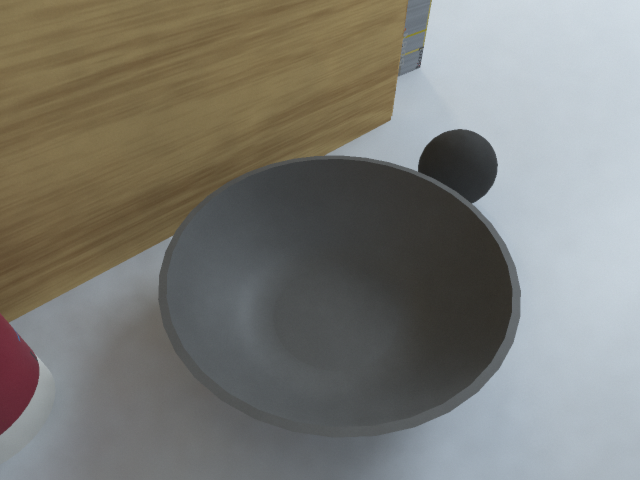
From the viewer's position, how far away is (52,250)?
0.201 metres

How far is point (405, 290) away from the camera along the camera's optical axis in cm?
21.5

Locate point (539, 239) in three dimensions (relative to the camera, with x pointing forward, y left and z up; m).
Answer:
(0.246, -0.119, 0.000)

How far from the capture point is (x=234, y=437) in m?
0.171

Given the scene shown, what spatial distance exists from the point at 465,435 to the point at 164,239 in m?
0.173

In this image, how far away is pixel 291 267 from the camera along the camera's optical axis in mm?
224

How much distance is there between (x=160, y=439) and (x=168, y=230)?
0.357ft

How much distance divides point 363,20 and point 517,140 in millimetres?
137

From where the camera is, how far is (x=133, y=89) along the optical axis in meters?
0.186

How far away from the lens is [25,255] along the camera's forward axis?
19.4 cm

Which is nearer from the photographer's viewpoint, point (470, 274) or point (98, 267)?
point (470, 274)

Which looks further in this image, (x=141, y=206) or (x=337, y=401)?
(x=141, y=206)

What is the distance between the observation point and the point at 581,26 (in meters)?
0.454

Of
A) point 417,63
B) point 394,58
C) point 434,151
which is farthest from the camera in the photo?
point 417,63

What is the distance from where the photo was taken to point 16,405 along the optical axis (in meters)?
0.159

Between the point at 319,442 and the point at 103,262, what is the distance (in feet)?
0.446

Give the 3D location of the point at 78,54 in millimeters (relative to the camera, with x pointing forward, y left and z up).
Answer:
(165, 88, 68)

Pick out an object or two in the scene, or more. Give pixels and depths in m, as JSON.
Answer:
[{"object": "ball", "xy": [461, 163], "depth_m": 0.233}]
